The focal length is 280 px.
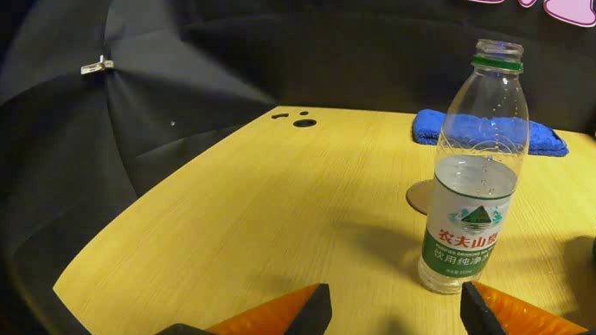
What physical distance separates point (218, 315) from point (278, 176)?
265mm

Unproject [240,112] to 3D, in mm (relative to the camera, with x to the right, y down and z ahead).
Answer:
(-171, -168, 777)

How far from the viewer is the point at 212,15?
621mm

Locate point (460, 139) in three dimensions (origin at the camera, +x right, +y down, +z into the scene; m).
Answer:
(0.089, -0.018, 0.136)

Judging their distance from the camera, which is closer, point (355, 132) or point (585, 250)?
point (585, 250)

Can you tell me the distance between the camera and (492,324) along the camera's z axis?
3.09 inches

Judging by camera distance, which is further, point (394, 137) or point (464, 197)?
point (394, 137)

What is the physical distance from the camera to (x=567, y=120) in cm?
48.1

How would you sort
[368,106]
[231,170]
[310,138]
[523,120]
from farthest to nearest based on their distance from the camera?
[368,106] > [310,138] > [231,170] > [523,120]

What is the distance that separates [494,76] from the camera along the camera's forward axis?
0.380ft

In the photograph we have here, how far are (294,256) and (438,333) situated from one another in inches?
6.49

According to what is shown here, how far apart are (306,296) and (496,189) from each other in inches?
5.09

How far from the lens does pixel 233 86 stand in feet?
2.419

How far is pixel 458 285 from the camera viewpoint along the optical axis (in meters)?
0.187

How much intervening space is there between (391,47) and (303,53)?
21.2 cm

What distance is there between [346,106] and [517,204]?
1.658ft

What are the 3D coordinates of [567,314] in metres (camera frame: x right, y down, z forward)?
(0.223, 0.166, 0.129)

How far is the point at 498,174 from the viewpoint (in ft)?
0.421

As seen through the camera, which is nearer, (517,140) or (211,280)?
(517,140)

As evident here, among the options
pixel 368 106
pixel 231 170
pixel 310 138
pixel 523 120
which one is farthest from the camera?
pixel 368 106

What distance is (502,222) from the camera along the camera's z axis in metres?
0.148

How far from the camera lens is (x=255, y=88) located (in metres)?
0.748

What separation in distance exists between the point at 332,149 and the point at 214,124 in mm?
418
